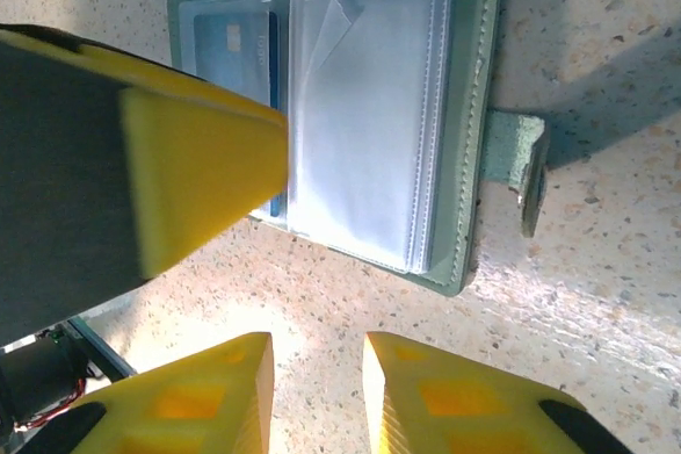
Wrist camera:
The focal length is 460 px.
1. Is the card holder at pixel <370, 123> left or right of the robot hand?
Right
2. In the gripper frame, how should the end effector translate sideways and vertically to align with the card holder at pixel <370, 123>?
Right by 0.019 metres, up by 0.022 metres
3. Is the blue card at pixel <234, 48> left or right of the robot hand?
Left
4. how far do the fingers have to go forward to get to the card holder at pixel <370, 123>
0.083 metres
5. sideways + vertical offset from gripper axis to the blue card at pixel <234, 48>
Left by 0.035 metres, up by 0.039 metres
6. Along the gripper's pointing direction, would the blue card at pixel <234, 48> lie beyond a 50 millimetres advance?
Yes
